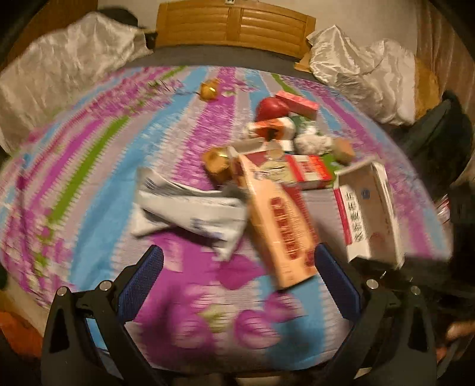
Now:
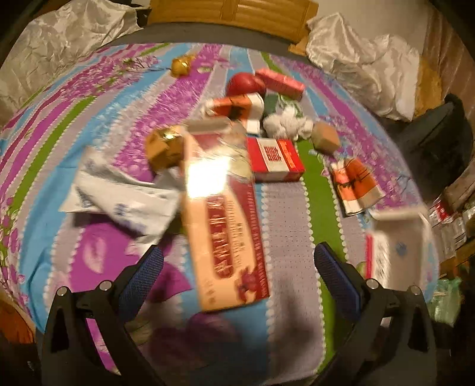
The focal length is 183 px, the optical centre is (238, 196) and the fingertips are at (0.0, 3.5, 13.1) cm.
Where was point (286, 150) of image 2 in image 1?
[316, 163]
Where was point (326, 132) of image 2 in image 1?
[343, 146]
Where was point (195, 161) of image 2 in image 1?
[254, 176]
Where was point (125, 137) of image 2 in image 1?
[177, 155]
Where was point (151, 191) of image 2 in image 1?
[220, 201]
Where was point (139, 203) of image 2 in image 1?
[213, 213]
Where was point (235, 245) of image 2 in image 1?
[298, 233]
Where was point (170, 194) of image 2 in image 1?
[237, 202]
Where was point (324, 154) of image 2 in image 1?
[343, 165]
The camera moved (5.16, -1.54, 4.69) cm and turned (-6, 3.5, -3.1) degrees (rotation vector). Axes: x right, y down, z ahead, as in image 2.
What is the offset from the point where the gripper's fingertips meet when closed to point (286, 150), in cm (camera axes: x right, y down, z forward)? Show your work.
In image 1: (316, 163)
Lens distortion: too large to triangulate
Depth by eye ≈ 23.4 cm
Right of the camera ≈ 6.3 cm
Down from the camera ≈ -6.2 cm
Offset = (right, down, depth) - fingertips = (6.3, -6.2, 23.4) - (0.0, 3.5, 13.1) = (6.3, -9.7, 10.3) cm
Would closing now pinch that exact spot? no
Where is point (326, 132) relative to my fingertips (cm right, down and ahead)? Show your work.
In image 1: (343, 146)
Lens distortion: too large to triangulate
Depth by eye ≈ 26.3 cm
Right of the camera ≈ 14.4 cm
Down from the camera ≈ -10.6 cm
Offset = (right, down, depth) - fingertips = (14.4, -10.6, 26.3) - (0.0, 3.5, 13.1) = (14.4, -14.1, 13.2) cm
Would closing now pinch that exact spot? no
